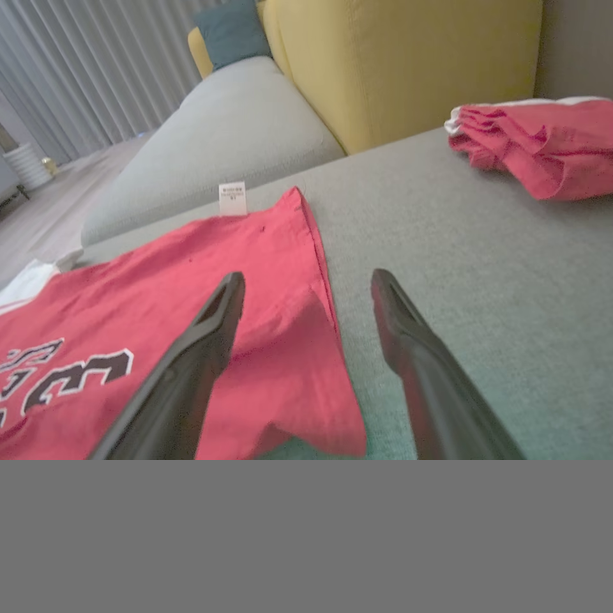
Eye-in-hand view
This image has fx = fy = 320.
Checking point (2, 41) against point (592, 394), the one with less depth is point (592, 394).
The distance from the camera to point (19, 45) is 294 centimetres.
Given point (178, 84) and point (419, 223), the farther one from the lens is point (178, 84).
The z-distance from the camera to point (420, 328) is 8 centimetres.
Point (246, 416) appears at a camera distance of 14 centimetres.
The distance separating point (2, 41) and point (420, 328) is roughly 441 centimetres.
